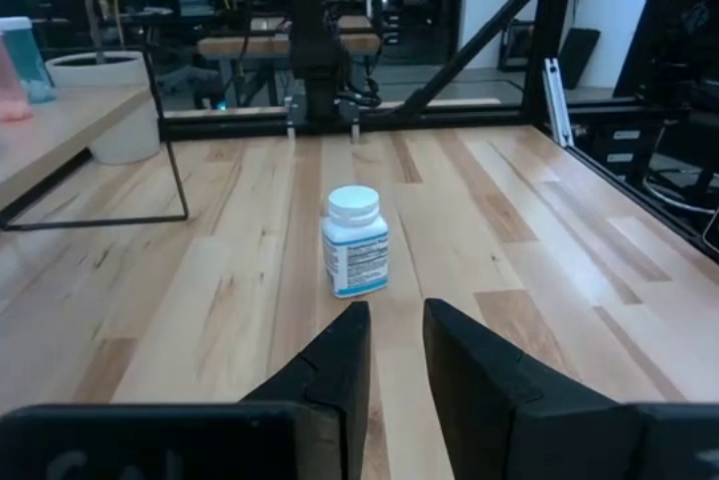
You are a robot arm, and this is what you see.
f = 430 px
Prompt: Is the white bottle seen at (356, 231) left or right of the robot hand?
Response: left

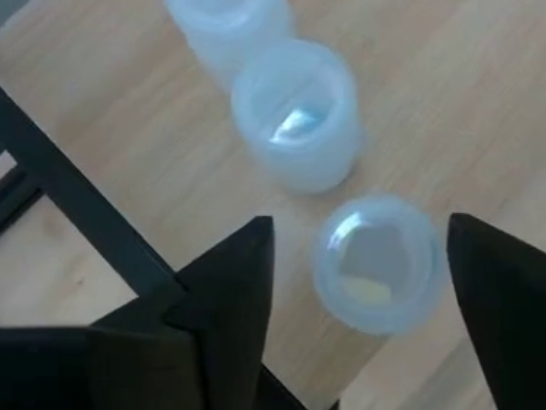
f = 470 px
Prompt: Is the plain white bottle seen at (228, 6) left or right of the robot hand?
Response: left

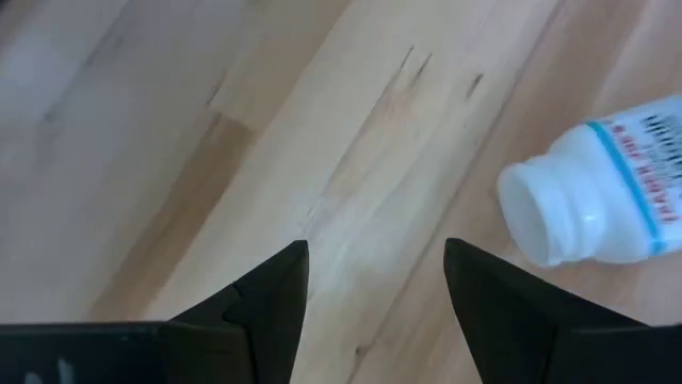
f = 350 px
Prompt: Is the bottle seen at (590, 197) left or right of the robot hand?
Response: right

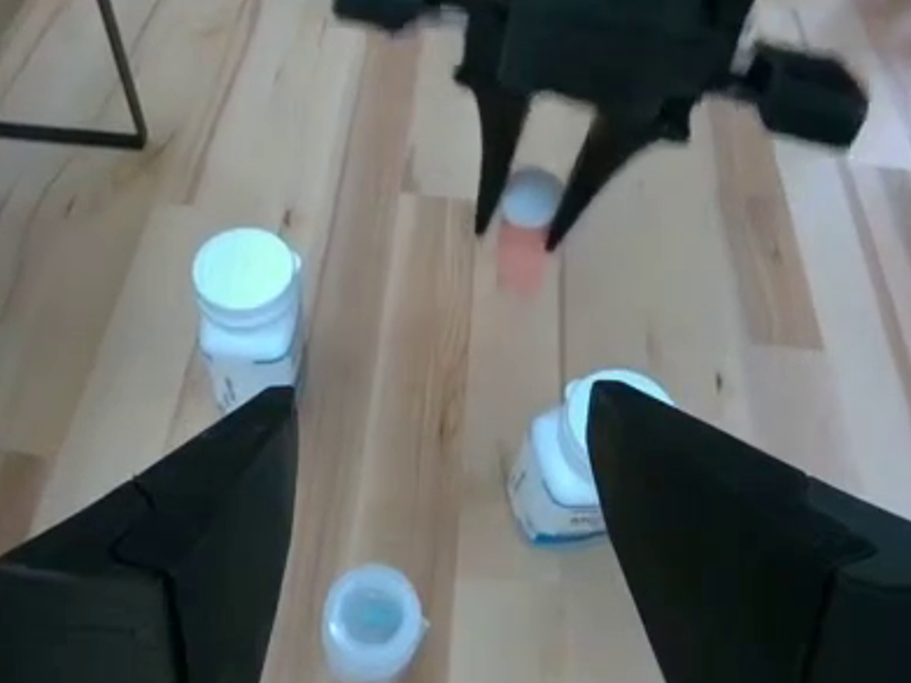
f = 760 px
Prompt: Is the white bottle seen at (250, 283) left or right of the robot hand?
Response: left

